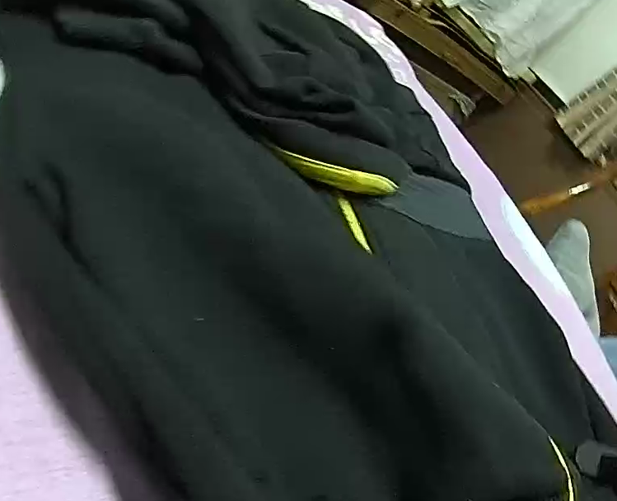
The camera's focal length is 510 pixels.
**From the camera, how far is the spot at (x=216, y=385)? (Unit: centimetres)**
Its depth is about 12.2 centimetres.

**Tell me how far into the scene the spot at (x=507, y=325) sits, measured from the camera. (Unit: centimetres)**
I'd estimate 28.9 centimetres.

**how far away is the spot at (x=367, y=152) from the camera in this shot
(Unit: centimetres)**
Approximately 26.7 centimetres.

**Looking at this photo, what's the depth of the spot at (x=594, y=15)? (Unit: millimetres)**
The spot at (x=594, y=15) sits about 1418 millimetres away.

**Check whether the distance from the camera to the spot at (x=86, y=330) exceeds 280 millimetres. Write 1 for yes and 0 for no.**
0

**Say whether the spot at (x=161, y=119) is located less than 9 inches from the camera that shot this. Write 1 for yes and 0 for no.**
1

